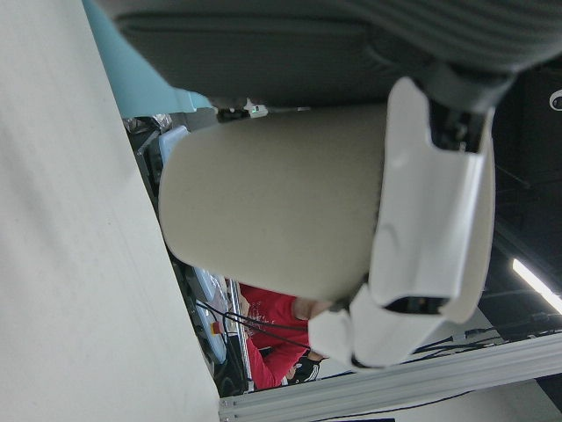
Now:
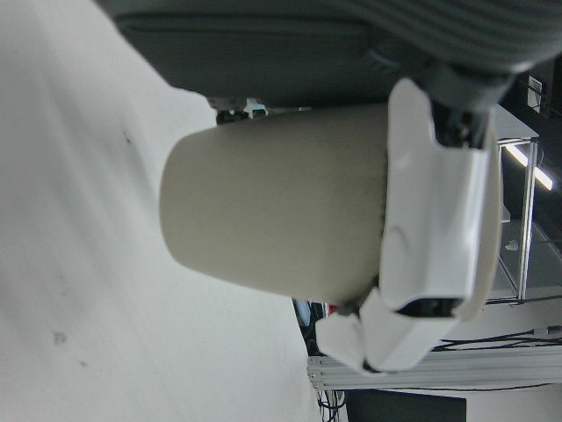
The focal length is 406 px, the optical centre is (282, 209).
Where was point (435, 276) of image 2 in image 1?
moved
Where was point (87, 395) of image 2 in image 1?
out of view
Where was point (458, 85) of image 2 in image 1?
on the gripper
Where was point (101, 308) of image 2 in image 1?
out of view
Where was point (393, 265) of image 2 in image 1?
moved
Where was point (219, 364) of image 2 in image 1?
out of view
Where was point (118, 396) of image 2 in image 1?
out of view
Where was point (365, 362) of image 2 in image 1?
on the gripper
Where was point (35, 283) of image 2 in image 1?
out of view
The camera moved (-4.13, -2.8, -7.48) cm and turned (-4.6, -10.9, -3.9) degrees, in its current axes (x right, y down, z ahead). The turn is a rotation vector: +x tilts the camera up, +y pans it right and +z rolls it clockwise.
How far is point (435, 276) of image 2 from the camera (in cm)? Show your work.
In image 1: it moved, so can't triangulate
Depth ≈ 7.8 cm
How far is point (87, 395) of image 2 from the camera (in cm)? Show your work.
In image 1: out of view, so can't triangulate
Depth ≈ 22.6 cm
